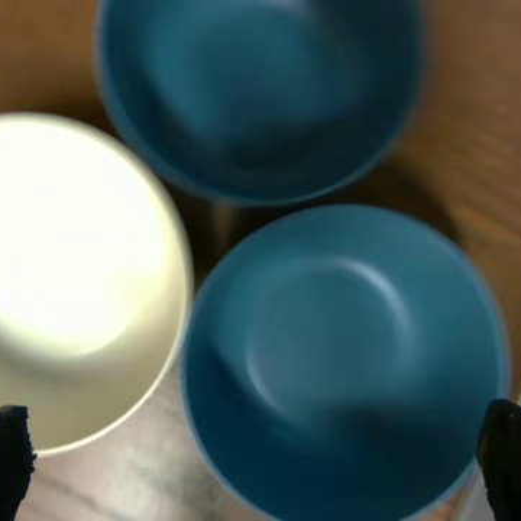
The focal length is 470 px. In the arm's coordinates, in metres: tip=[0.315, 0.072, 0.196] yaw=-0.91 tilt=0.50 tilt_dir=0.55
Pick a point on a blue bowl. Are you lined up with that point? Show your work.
Blue bowl: at (346, 356)
Where the gripper would land: (224, 329)
Error right in the image ≈ 0.079 m
Error up in the image ≈ -0.019 m
Image right, in the arm's axes = (cos(yaw), sin(yaw)) = (cos(-0.91), sin(-0.91)) = (0.614, -0.790)
Image up, in the arm's axes = (-sin(yaw), cos(yaw)) = (0.790, 0.614)
Move = error right × image right + error up × image up = 0.079 × (0.614, -0.790) + (-0.019) × (0.790, 0.614) = (0.033, -0.074) m
New position = tip + move = (0.315, 0.072) + (0.033, -0.074) = (0.348, -0.002) m
Distance to move = √(0.033² + (-0.074)²) = 0.081 m
Lined up (within 0.02 m)? 0.081 ≥ 0.02, so no
